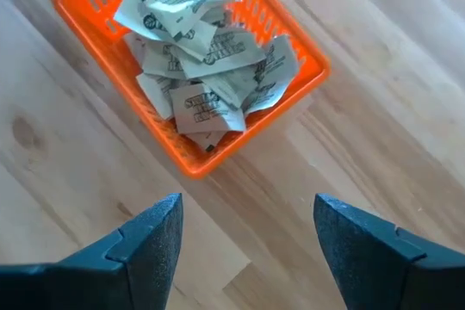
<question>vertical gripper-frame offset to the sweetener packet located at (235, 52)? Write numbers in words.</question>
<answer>fifty-four millimetres up</answer>
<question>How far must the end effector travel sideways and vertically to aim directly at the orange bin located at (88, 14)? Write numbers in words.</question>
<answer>one hundred eight millimetres to the left, eighty-one millimetres up</answer>
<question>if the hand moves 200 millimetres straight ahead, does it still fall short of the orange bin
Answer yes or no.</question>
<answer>no</answer>
